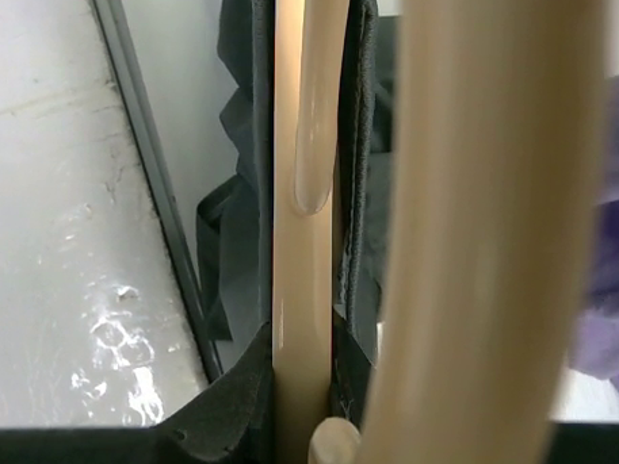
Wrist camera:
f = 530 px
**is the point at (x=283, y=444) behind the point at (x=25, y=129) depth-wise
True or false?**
false

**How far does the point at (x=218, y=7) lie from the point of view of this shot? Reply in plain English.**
I'd say 42.1 cm.

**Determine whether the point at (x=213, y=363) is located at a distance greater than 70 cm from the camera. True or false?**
false

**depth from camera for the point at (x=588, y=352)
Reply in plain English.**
Maybe 30.8 cm.

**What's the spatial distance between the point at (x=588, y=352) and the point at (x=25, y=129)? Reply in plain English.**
That's roughly 41.9 cm.

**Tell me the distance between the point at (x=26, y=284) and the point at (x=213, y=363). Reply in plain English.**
15.4 cm or so.

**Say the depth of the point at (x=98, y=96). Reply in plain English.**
About 40.8 cm.

